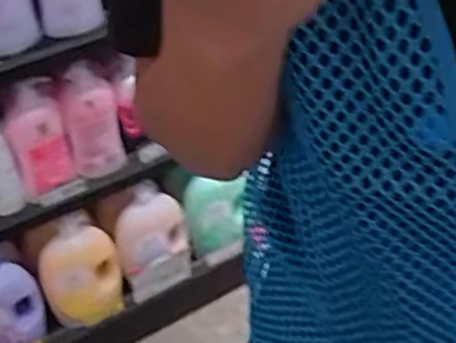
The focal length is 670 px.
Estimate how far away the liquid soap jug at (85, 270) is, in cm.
145.6
